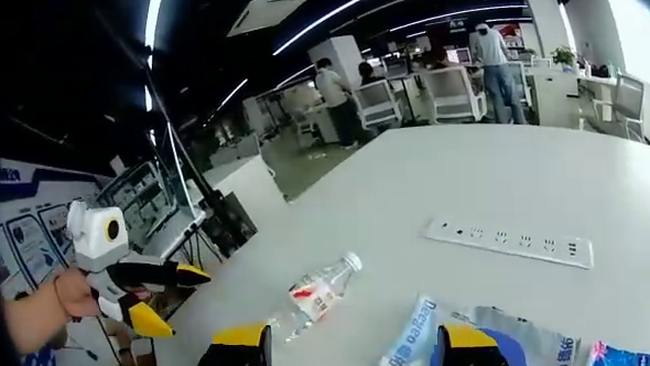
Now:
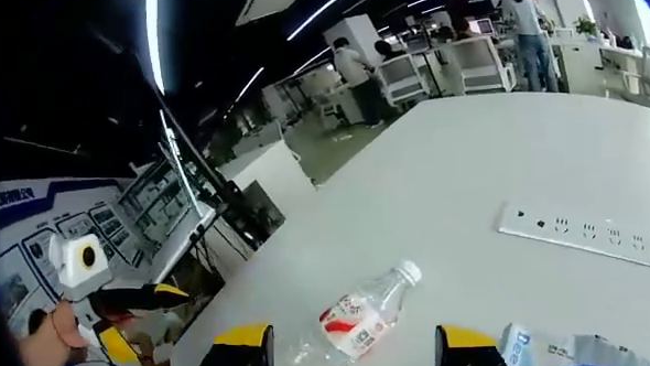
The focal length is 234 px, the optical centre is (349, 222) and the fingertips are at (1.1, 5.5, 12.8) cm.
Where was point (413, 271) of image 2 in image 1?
[355, 260]
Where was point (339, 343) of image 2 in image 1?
[302, 306]
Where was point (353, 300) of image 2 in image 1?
[312, 277]
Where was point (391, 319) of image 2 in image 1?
[339, 292]
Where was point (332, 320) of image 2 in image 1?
[297, 290]
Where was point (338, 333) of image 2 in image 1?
[301, 298]
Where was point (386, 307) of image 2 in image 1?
[335, 282]
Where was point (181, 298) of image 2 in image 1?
[201, 278]
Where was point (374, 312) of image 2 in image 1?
[326, 285]
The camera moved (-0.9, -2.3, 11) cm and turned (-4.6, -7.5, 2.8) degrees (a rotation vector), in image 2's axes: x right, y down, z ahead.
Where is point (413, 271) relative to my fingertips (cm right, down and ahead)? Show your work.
In image 1: (355, 260)
Lens distortion: small
Corrected for the turn = (355, 260) rotated by (4.6, 7.5, -2.8) degrees = (387, 240)
Shift in y = 240 - 271 = -31 px
Pixels from centre = 240 - 222 = 18 px
Depth = (focal length * move down - pixels from centre * move ahead) / shift = (234 * (-2.3) - 18 * 11) / (-31) = (-538.2 - 198) / (-31) = -736.2 / (-31) = 23.7 cm
Right of the camera: about 6.8 cm
Down from the camera: about 5.2 cm
From the fingertips = (right, down, depth) - fingertips = (6.8, 5.2, 23.7) - (1.1, 5.5, 12.8) = (5.7, -0.3, 10.9) cm
Would the fingertips close on that exact spot? no
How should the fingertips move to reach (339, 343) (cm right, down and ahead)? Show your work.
In image 1: (302, 306)
Lens distortion: too large to triangulate
Estimated depth: about 19.1 cm
Right of the camera: about -0.9 cm
Down from the camera: about 10.9 cm
From the fingertips = (right, down, depth) - fingertips = (-0.9, 10.9, 19.1) - (1.1, 5.5, 12.8) = (-2.0, 5.4, 6.3) cm
Would the fingertips close on that exact spot? no
